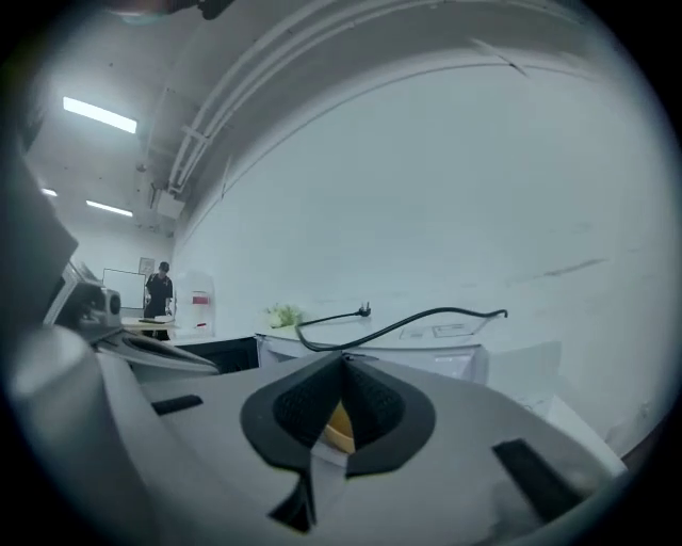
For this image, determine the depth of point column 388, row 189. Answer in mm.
574 mm
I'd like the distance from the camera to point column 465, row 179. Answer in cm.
43.1 cm
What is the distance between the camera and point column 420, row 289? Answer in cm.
47.2 cm
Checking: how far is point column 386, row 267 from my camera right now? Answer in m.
0.539 m
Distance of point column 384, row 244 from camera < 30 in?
yep
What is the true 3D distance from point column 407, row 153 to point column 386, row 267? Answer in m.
0.486 m
